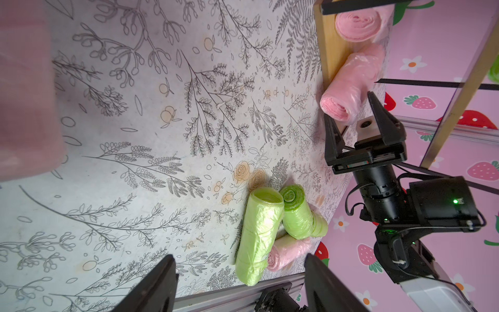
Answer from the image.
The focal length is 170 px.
How far apart are the jaw tips and the pink roll at pixel x=353, y=73 in centimetres?

30.5

